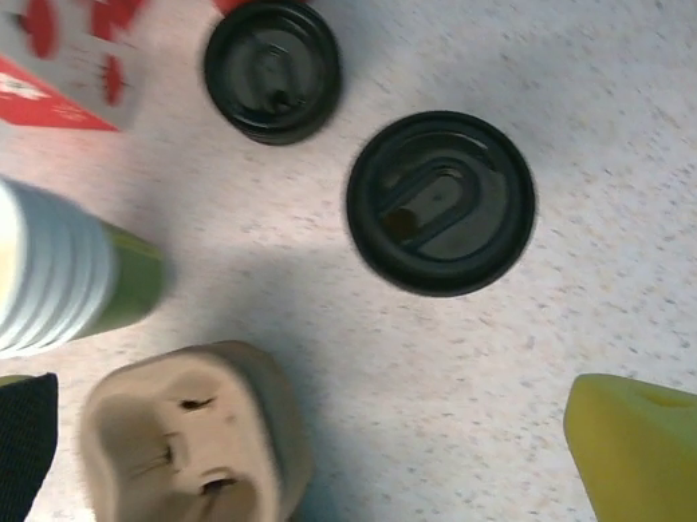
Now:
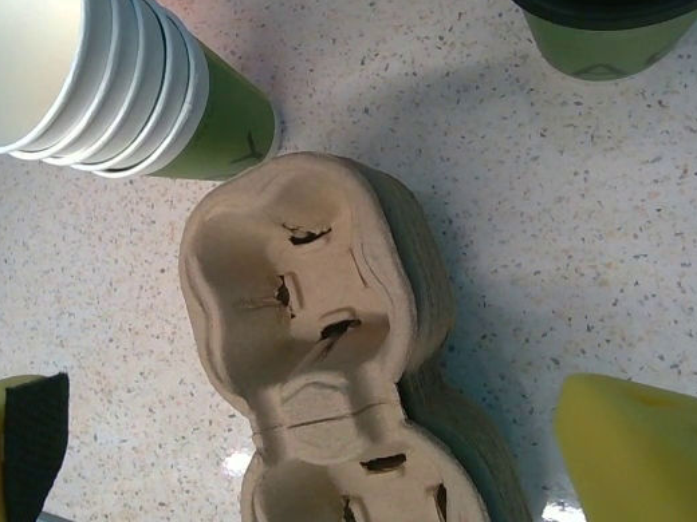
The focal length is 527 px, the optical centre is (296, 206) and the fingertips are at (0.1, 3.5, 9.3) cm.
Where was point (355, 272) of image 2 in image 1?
[233, 437]
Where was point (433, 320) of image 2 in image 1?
[295, 483]
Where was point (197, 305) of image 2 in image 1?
[95, 475]
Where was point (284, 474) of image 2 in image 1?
out of view
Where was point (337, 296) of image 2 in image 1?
[216, 456]
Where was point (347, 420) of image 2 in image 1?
out of view
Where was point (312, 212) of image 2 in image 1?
[199, 388]
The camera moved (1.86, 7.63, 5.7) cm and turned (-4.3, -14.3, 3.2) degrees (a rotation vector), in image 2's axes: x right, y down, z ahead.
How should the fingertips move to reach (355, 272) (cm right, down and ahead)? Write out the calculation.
Match in image 1: (233, 437)
Lens distortion: small
Without the rotation = (233, 437) rotated by (4.3, 14.3, -3.2) degrees = (377, 391)
Parallax in y = 391 - 272 = 119 px
Pixels from centre = 391 - 206 = 185 px
Depth = (focal length * move down - pixels from centre * move ahead) / parallax = (527 * 7.63 - 185 * 5.7) / 119 = (4021.01 - 1054.5) / 119 = 2966.51 / 119 = 24.9 cm
Right of the camera = (x - centre x) * depth / focal length = (355 - 296) * 24.9 / 527 = 2.8 cm
Down from the camera = (y - centre y) * depth / focal length = (272 - 206) * 24.9 / 527 = 3.1 cm
From the fingertips = (right, down, depth) - fingertips = (2.8, 3.1, 24.9) - (0.1, 3.5, 9.3) = (2.7, -0.4, 15.6) cm
Between the fingers? no
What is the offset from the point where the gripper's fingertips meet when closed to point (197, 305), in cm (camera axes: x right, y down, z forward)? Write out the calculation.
Match in image 1: (95, 475)
Lens distortion: small
Without the rotation = (95, 475) rotated by (4.3, 14.3, -3.2) degrees = (252, 420)
Parallax in y = 420 - 305 = 115 px
Pixels from centre = 420 - 206 = 214 px
Depth = (focal length * move down - pixels from centre * move ahead) / parallax = (527 * 7.63 - 214 * 5.7) / 115 = (4021.01 - 1219.8) / 115 = 2801.21 / 115 = 24.4 cm
Right of the camera = (x - centre x) * depth / focal length = (197 - 296) * 24.4 / 527 = -4.6 cm
Down from the camera = (y - centre y) * depth / focal length = (305 - 206) * 24.4 / 527 = 4.6 cm
From the fingertips = (right, down, depth) - fingertips = (-4.6, 4.6, 24.4) - (0.1, 3.5, 9.3) = (-4.7, 1.1, 15.1) cm
Between the fingers? no
